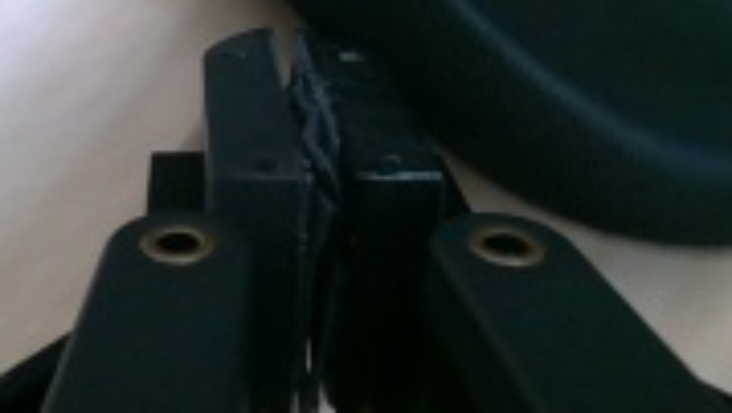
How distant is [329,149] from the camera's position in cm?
8.5

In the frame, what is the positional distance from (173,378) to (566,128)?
0.215 ft

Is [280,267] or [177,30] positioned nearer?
[280,267]

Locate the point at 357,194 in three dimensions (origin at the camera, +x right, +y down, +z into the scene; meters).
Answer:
(-0.001, -0.001, 0.078)

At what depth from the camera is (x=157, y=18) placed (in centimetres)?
10.8

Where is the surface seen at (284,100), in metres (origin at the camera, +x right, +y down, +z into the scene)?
(-0.008, -0.010, 0.086)

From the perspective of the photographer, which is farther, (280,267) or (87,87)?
(87,87)

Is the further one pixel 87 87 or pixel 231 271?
pixel 87 87

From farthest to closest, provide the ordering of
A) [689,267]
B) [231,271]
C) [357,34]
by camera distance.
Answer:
[689,267], [357,34], [231,271]

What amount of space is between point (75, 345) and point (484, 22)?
5.7 centimetres

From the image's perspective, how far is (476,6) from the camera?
97mm

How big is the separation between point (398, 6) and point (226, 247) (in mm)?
38

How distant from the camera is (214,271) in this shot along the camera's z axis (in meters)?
0.069

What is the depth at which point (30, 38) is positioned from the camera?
10.2cm

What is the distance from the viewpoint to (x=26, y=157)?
0.331 feet

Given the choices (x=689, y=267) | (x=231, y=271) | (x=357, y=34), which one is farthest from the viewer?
(x=689, y=267)

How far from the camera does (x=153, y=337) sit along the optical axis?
0.062 metres

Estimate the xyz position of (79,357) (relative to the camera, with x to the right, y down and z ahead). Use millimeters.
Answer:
(-19, 10, 59)

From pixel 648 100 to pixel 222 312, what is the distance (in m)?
0.077

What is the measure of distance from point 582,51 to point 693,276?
1.44 inches

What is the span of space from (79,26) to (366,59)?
0.037 m

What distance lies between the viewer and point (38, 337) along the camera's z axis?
0.100 metres

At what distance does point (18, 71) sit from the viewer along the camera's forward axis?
10.1 centimetres
